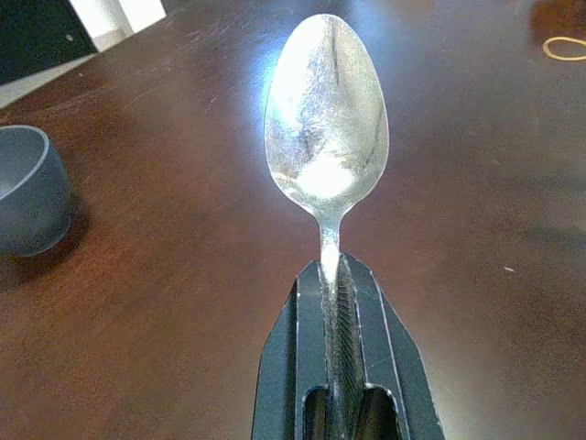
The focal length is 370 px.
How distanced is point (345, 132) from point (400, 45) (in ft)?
0.91

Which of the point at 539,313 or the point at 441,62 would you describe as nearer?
the point at 539,313

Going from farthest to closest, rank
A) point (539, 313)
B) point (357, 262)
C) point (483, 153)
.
point (483, 153) → point (539, 313) → point (357, 262)

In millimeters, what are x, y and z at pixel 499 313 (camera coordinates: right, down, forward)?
(95, 45, 174)

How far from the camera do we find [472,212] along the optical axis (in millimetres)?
211

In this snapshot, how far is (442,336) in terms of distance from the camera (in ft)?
0.56

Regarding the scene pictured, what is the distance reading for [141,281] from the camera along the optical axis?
214 millimetres

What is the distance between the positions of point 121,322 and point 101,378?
0.03m

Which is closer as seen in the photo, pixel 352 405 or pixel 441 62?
pixel 352 405

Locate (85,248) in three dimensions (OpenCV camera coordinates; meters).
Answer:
(-0.135, 0.020, 0.234)

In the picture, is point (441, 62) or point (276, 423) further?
point (441, 62)

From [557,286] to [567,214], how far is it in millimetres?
48

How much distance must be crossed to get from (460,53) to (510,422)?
0.29m

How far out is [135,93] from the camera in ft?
1.18

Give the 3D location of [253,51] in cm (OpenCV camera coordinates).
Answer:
(-4.7, -17.3, 38.7)

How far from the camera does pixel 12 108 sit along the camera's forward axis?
382 mm

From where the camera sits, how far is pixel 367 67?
125 mm

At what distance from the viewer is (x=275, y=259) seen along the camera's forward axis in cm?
21.2

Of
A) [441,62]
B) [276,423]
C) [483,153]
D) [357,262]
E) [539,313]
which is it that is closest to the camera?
[276,423]

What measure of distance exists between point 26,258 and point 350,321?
242 mm

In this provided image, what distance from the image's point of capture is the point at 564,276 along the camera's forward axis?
0.18 m

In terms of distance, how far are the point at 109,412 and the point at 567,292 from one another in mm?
223

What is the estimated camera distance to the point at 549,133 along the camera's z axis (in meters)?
0.24
